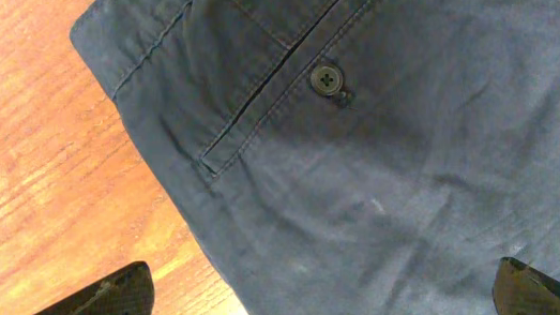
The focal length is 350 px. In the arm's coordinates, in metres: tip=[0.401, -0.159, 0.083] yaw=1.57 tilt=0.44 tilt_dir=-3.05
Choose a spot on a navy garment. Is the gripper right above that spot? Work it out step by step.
Navy garment: pixel (358, 201)
Spot straight below the gripper: (327, 235)
Error right in the picture ≈ 0.015 m
Error up in the picture ≈ 0.017 m
Picture right, in the arm's axes = (cos(yaw), sin(yaw)) = (cos(1.57), sin(1.57)) = (0.001, 1.000)
Picture up, in the arm's axes = (-sin(yaw), cos(yaw)) = (-1.000, 0.001)
Move = error right × picture right + error up × picture up = 0.015 × (0.001, 1.000) + 0.017 × (-1.000, 0.001) = (-0.017, 0.015) m
Target = tip + move = (0.401, -0.159) + (-0.017, 0.015) = (0.384, -0.144) m
Distance to move = √((-0.017)² + 0.015²) = 0.023 m
Lined up (within 0.02 m)? 0.023 ≥ 0.02, so no
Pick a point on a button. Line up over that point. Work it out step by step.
Button: pixel (327, 75)
Spot straight below the gripper: (327, 235)
Error right in the picture ≈ 0.000 m
Error up in the picture ≈ 0.077 m
Picture right, in the arm's axes = (cos(yaw), sin(yaw)) = (cos(1.57), sin(1.57)) = (0.001, 1.000)
Picture up, in the arm's axes = (-sin(yaw), cos(yaw)) = (-1.000, 0.001)
Move = error right × picture right + error up × picture up = 0.000 × (0.001, 1.000) + 0.077 × (-1.000, 0.001) = (-0.077, 0.000) m
Target = tip + move = (0.401, -0.159) + (-0.077, 0.000) = (0.324, -0.159) m
Distance to move = √((-0.077)² + 0.000²) = 0.077 m
Already lined up (within 0.02 m)? 0.077 ≥ 0.02, so no
